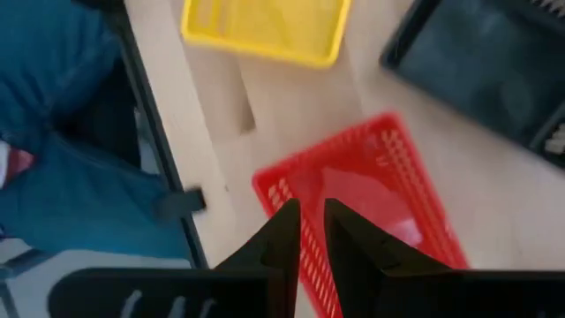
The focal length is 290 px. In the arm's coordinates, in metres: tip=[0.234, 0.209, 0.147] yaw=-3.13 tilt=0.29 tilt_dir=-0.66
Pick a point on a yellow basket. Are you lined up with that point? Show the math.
Yellow basket: pixel (289, 30)
Going straight down, the gripper lands at: (333, 154)
Offset right in the image ≈ -0.042 m
Offset up in the image ≈ 0.104 m
Image right, in the arm's axes = (cos(yaw), sin(yaw)) = (cos(-3.13), sin(-3.13)) = (-1.000, -0.012)
Image up, in the arm's axes = (-sin(yaw), cos(yaw)) = (0.012, -1.000)
Move = offset right × image right + offset up × image up = -0.042 × (-1.000, -0.012) + 0.104 × (0.012, -1.000) = (0.043, -0.103) m
Goal = tip + move = (0.234, 0.209) + (0.043, -0.103) = (0.277, 0.106) m
Length of the move = √(0.043² + (-0.103)²) = 0.112 m
Lined up (within 0.02 m)? 0.112 ≥ 0.02, so no
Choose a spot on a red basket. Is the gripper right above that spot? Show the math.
Red basket: pixel (362, 169)
Going straight down, the gripper lands at: (333, 154)
Offset right in the image ≈ 0.025 m
Offset up in the image ≈ -0.013 m
Image right, in the arm's axes = (cos(yaw), sin(yaw)) = (cos(-3.13), sin(-3.13)) = (-1.000, -0.012)
Image up, in the arm's axes = (-sin(yaw), cos(yaw)) = (0.012, -1.000)
Move = offset right × image right + offset up × image up = 0.025 × (-1.000, -0.012) + (-0.013) × (0.012, -1.000) = (-0.025, 0.013) m
Goal = tip + move = (0.234, 0.209) + (-0.025, 0.013) = (0.209, 0.222) m
Length of the move = √((-0.025)² + 0.013²) = 0.028 m
Lined up (within 0.02 m)? 0.028 ≥ 0.02, so no
